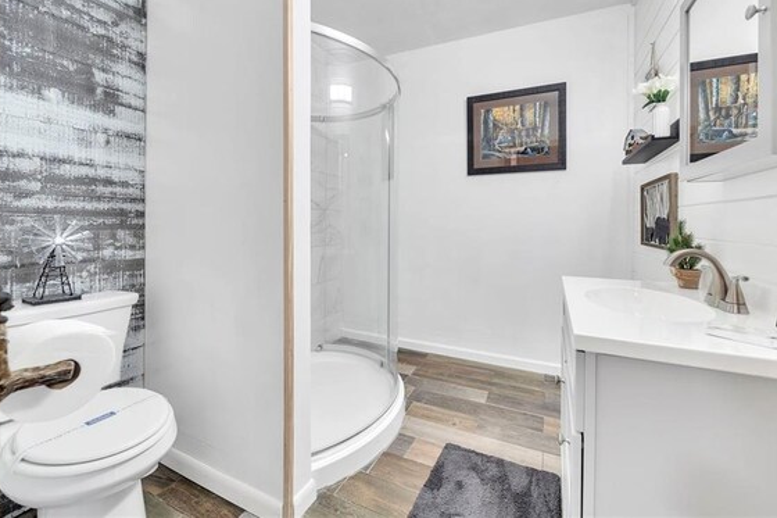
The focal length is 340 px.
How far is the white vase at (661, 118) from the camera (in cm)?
152.9
